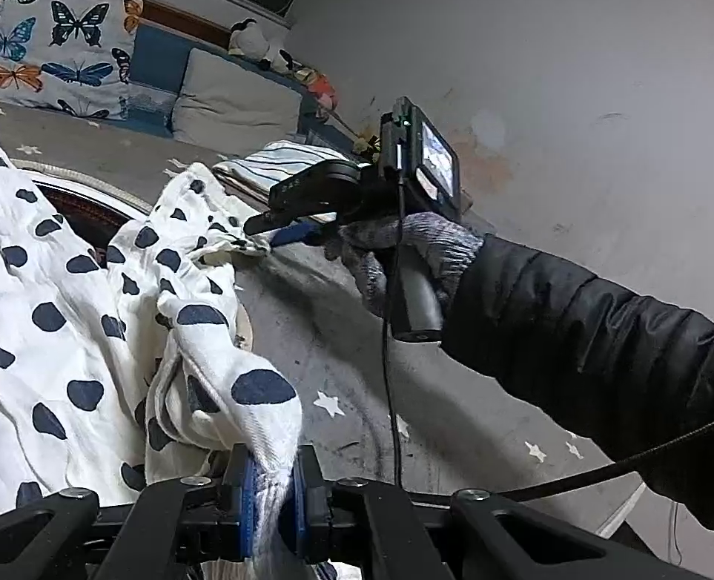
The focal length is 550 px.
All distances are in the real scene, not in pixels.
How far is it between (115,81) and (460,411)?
1.809m

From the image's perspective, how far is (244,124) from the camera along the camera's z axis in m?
2.137

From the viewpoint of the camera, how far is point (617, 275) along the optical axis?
1.759 meters

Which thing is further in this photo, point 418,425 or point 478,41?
point 478,41

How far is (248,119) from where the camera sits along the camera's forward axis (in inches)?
84.74

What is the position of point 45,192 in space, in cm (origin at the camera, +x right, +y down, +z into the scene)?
(-25.5, -8.5, 40.0)

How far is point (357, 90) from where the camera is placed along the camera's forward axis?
254.0 cm

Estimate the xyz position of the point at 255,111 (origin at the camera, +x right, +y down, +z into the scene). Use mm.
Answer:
(-402, -742, 2171)

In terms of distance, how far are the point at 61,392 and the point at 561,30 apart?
2.232 meters

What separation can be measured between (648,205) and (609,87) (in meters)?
0.464

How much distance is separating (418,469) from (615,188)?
68.86 inches

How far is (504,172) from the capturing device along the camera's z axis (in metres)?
2.066

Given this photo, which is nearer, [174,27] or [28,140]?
[28,140]

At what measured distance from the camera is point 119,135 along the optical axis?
2.025 feet

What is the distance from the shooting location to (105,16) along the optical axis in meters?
1.627

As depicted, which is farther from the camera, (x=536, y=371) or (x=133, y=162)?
(x=133, y=162)

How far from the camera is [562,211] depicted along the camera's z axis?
190.8 cm

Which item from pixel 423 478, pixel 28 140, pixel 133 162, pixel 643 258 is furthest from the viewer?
pixel 643 258

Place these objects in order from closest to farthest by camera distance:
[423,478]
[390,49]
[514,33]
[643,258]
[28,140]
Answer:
[423,478], [28,140], [643,258], [514,33], [390,49]

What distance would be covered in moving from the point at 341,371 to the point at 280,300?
8.9cm

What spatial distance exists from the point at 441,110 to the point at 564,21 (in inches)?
26.32

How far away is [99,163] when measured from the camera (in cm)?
51.0

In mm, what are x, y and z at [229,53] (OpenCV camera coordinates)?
(-519, -1030, 2183)
